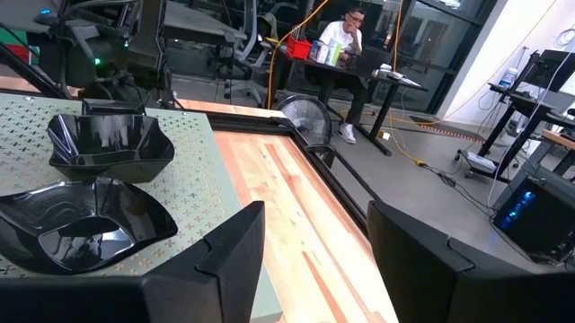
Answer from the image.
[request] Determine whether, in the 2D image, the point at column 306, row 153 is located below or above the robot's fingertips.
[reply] above
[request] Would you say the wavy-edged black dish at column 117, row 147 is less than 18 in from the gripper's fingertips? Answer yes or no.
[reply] yes
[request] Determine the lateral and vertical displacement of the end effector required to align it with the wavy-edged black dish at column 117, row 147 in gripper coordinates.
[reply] left by 7.3 in, then down by 1.2 in
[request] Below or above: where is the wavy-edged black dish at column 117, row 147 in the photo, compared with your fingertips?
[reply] above
